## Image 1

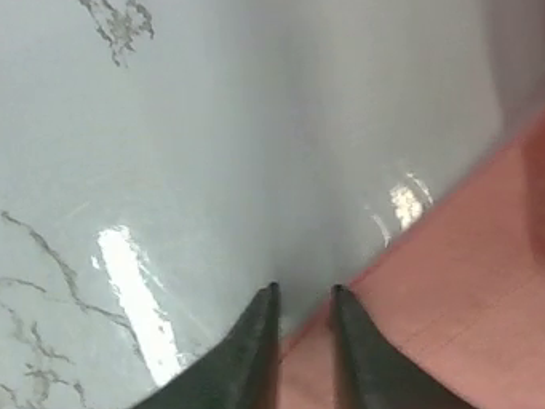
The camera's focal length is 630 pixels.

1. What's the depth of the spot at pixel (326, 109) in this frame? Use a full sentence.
The range from the camera to the spot at pixel (326, 109) is 14.2 cm.
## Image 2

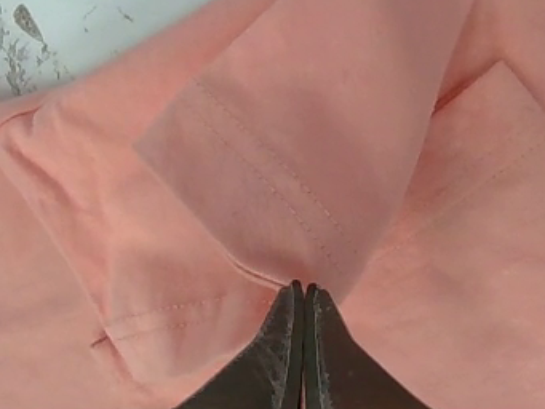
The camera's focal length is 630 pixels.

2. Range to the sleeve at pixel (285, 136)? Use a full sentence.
In this image, the depth of the sleeve at pixel (285, 136) is roughly 17.7 cm.
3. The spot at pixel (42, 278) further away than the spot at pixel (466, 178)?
yes
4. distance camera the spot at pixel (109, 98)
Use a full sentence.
From where the picture was taken, the spot at pixel (109, 98) is about 21.7 cm away.
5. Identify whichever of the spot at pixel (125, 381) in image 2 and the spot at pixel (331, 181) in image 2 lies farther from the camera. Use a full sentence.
Measured from the camera, the farther of the spot at pixel (125, 381) in image 2 and the spot at pixel (331, 181) in image 2 is the spot at pixel (125, 381) in image 2.
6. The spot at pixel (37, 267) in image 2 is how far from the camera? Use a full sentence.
The camera sees the spot at pixel (37, 267) in image 2 at a depth of 24.9 cm.
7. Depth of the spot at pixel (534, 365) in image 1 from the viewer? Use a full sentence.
The depth at the spot at pixel (534, 365) in image 1 is 15.4 cm.
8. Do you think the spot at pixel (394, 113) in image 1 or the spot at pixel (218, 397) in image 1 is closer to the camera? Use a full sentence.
For the spot at pixel (394, 113) in image 1 versus the spot at pixel (218, 397) in image 1, closer to the camera is the spot at pixel (218, 397) in image 1.
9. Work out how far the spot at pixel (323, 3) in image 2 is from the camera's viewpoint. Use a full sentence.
Looking through the camera, the spot at pixel (323, 3) in image 2 is about 17.6 cm away.
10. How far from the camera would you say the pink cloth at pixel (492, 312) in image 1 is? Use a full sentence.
The distance from the camera to the pink cloth at pixel (492, 312) in image 1 is 15.2 cm.
